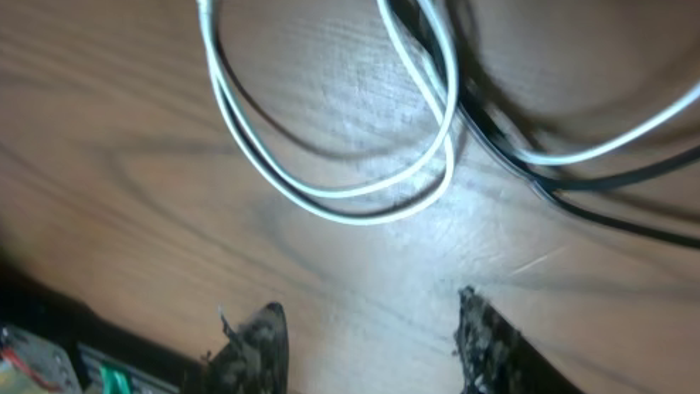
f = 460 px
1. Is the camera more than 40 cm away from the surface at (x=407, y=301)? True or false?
False.
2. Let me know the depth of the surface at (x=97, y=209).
~27.9 cm.
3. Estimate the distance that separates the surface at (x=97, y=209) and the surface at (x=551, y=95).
~25.7 cm.
